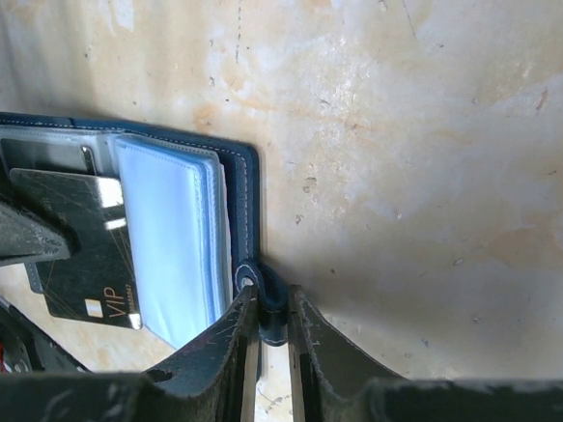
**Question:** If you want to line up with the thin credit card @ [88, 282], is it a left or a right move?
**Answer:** Left

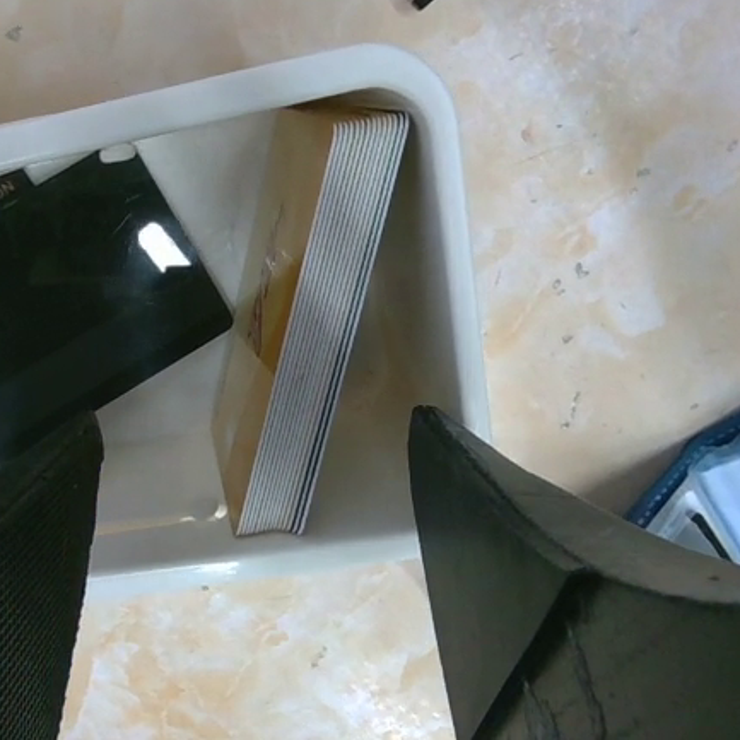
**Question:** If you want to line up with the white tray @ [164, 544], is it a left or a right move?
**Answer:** Left

